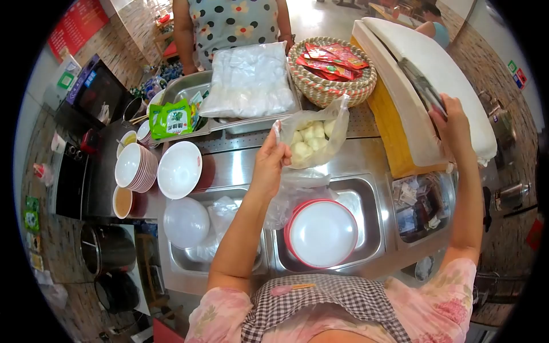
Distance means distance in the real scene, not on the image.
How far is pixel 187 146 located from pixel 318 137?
1.310 ft

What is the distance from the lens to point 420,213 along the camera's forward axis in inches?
18.67

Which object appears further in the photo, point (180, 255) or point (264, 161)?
point (180, 255)

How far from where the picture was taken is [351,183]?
54.9 cm

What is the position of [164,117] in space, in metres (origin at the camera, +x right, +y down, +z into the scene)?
(-0.418, -0.199, 0.508)

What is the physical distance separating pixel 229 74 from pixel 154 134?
13.09 inches

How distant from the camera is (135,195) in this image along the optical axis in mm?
537

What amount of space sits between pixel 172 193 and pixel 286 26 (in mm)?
963

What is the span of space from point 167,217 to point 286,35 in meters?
1.000

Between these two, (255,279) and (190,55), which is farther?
(190,55)

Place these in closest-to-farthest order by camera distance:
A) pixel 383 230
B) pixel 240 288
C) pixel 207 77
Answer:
pixel 240 288 < pixel 383 230 < pixel 207 77

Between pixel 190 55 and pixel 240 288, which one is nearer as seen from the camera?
pixel 240 288

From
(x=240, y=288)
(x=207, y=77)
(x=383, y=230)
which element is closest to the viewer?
(x=240, y=288)

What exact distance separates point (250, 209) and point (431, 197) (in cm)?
65.0

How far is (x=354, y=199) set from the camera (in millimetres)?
522

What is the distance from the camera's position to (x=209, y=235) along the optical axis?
0.493 meters

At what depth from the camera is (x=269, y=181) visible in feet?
1.055

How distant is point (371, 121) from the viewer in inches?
21.63

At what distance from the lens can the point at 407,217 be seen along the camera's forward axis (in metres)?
0.449

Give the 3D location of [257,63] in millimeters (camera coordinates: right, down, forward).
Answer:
(-83, -375, 518)

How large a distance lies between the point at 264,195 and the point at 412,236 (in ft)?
1.815

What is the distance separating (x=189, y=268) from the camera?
1.369 ft

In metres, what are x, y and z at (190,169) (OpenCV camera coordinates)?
(-0.289, -0.009, 0.509)
